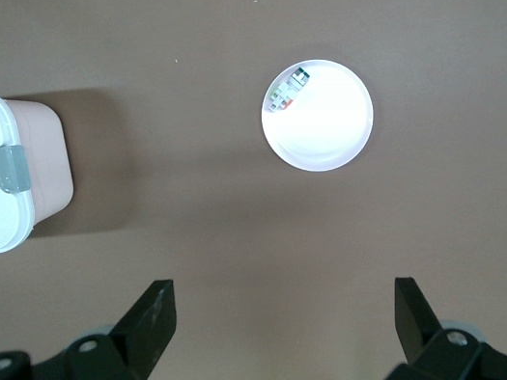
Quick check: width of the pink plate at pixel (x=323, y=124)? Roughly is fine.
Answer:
7 inches
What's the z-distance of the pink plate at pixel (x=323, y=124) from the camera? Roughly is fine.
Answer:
25 inches
